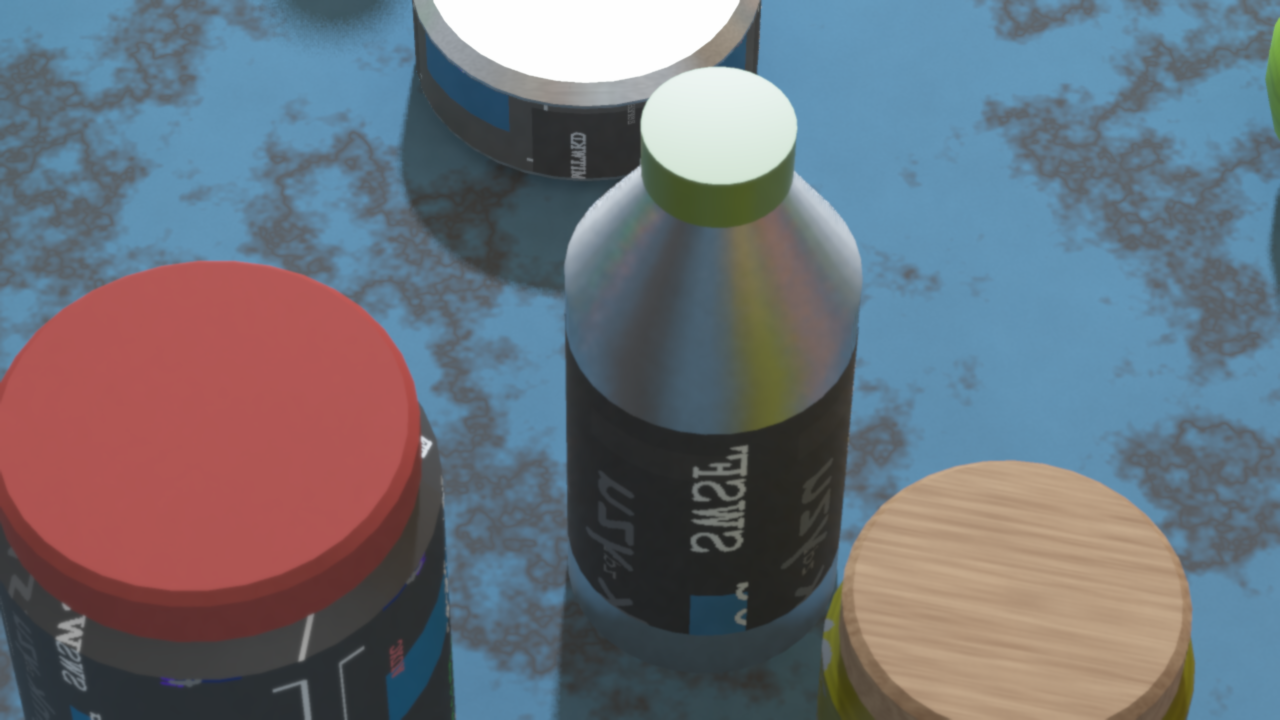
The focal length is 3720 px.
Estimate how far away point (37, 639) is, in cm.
66.8
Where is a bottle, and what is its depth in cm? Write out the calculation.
Location: (709, 384)
Opposite edges: (565, 370), (854, 370)
Span in the image = 854 - 565 = 289 px
Actual span ≈ 5.9 cm
Depth = focal length · actual span / span in the image = 3720 · 5.9 / 289 = 75.9 cm
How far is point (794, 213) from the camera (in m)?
0.73
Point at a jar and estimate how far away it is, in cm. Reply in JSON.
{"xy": [221, 508], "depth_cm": 65.4}
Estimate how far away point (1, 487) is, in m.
0.66
